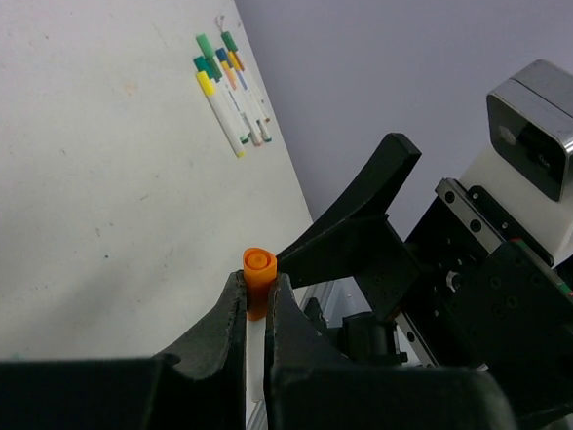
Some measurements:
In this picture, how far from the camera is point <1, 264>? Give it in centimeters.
Approximately 23.1 cm.
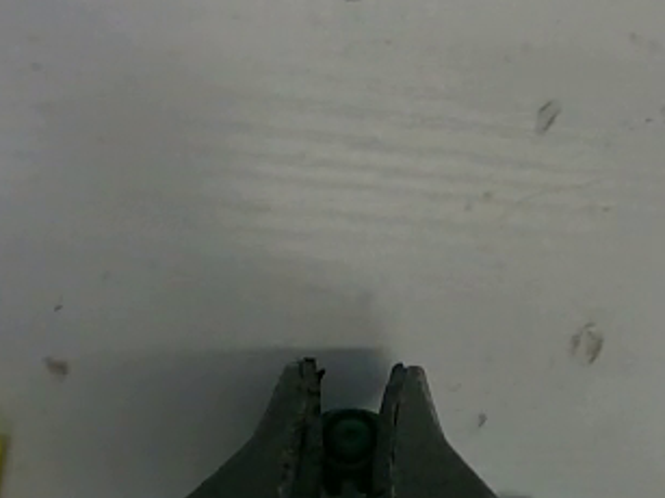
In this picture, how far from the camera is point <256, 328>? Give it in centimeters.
Approximately 15.0 cm.
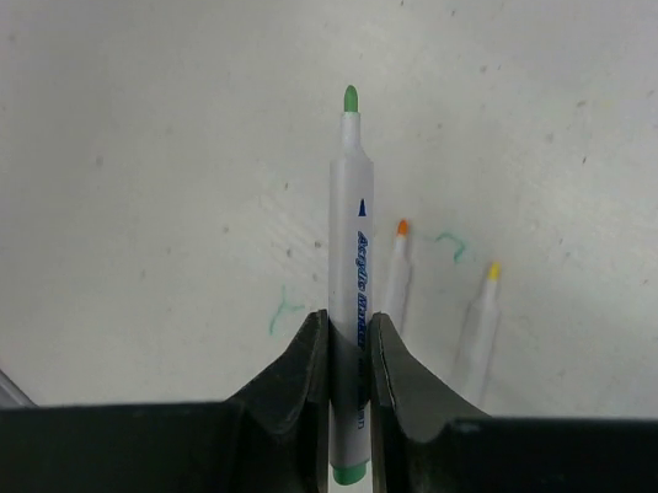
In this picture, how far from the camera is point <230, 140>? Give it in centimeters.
Approximately 24.9 cm.
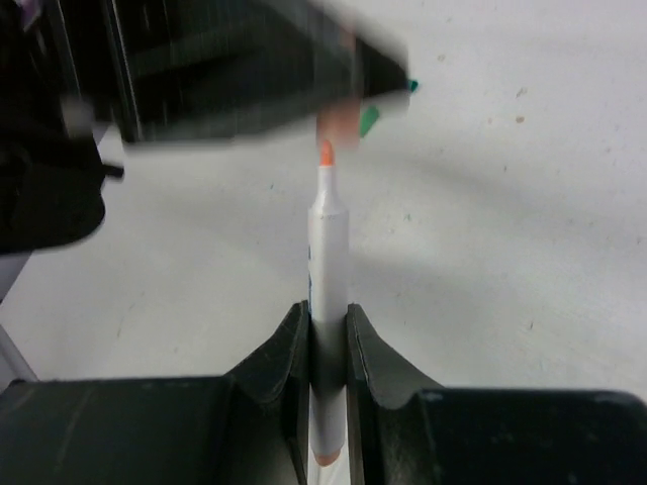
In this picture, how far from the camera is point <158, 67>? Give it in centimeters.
Approximately 12.6 cm.
